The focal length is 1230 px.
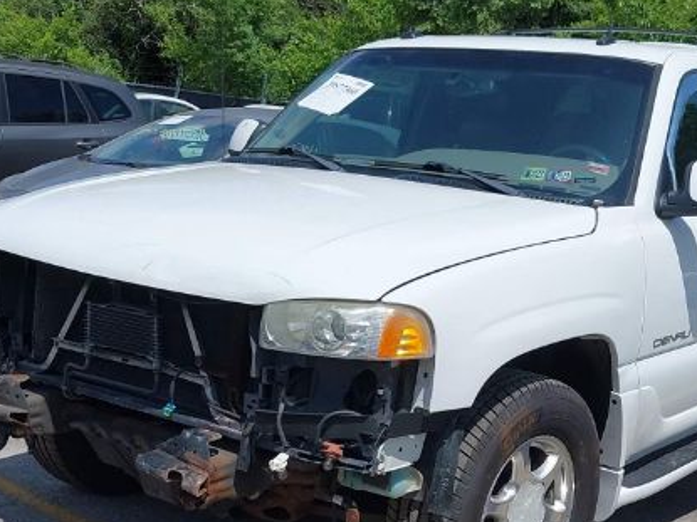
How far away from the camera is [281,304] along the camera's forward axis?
137 inches

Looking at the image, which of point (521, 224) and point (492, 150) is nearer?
point (521, 224)

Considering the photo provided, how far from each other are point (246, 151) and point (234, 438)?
1.97m

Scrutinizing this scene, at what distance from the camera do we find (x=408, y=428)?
139 inches

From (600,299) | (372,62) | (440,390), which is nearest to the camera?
(440,390)

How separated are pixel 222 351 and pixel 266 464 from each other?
0.36 meters

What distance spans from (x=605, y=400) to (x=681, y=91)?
135 centimetres

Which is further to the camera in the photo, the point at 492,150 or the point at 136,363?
the point at 492,150

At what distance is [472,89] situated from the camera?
16.4 ft

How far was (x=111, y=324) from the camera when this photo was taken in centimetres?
401

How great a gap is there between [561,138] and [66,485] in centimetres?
262

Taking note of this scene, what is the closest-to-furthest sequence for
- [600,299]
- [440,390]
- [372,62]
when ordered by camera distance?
[440,390] < [600,299] < [372,62]

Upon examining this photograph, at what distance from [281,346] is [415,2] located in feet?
62.5

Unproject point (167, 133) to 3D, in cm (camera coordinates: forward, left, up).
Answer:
(1073, 154, 108)

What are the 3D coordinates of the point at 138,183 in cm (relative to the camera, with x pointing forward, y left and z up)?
(467, 78, 28)

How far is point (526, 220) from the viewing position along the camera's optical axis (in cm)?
403

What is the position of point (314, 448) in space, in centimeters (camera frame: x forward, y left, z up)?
(353, 10, -54)

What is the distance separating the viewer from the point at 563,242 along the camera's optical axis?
4.01 m

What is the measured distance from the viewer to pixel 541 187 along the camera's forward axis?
14.7 ft

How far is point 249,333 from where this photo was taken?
363 centimetres

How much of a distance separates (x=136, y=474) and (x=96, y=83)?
9985 millimetres

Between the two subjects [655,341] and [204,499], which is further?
[655,341]

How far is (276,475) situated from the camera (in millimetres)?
3582
